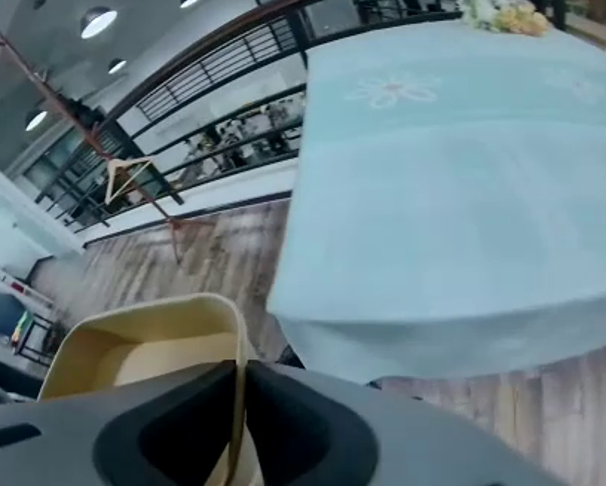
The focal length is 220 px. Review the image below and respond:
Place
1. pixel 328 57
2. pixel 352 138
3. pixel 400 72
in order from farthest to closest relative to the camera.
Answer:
pixel 328 57 > pixel 400 72 > pixel 352 138

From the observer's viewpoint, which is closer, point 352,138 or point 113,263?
point 352,138

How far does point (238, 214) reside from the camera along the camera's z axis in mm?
1469

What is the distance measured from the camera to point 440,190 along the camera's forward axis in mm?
205

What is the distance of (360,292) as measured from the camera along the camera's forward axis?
172 mm

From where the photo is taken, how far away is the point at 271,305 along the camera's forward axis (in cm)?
18.5

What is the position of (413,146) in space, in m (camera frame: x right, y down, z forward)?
(0.132, -0.110, 0.253)

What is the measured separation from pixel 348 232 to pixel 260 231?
1148 millimetres

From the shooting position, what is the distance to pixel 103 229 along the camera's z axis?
204.4 cm

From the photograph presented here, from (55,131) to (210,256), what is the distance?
6.32 m

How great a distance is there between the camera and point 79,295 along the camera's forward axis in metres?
1.58

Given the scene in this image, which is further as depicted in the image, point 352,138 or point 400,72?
point 400,72

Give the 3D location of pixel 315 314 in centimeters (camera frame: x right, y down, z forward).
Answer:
(1.1, 5.4, 17.0)

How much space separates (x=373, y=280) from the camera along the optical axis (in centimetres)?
17.4

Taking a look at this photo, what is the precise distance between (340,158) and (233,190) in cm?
139.1

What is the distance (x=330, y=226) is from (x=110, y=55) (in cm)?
730.5

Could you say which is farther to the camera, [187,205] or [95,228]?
[95,228]

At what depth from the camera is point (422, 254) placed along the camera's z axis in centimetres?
17.5

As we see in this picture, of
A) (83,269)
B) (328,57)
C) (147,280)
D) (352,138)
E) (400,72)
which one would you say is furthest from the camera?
(83,269)

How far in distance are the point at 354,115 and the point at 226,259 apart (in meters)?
1.12

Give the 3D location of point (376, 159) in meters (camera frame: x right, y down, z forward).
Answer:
(0.086, -0.094, 0.255)

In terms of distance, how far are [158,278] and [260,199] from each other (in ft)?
2.99

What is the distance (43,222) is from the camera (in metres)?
1.62
